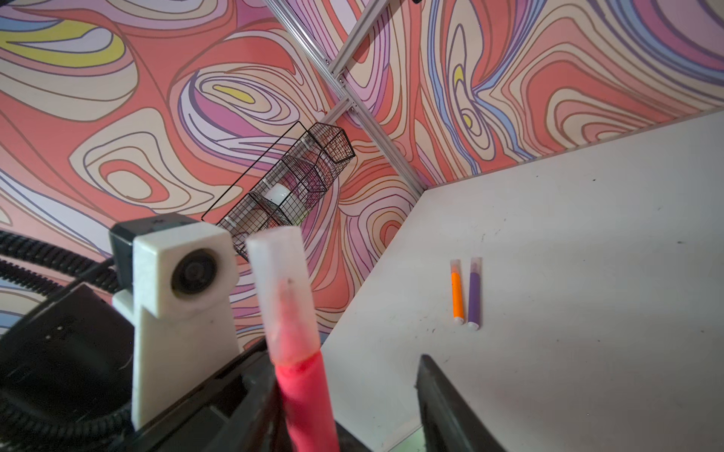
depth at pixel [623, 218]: 0.336 metres.
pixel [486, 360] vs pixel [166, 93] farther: Pixel [166, 93].
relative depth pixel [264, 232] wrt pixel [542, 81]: -0.412 metres.
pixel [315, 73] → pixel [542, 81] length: 0.582 metres.
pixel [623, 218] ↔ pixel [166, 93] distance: 0.894 metres.
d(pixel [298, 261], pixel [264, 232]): 0.011 metres.
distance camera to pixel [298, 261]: 0.067 metres.
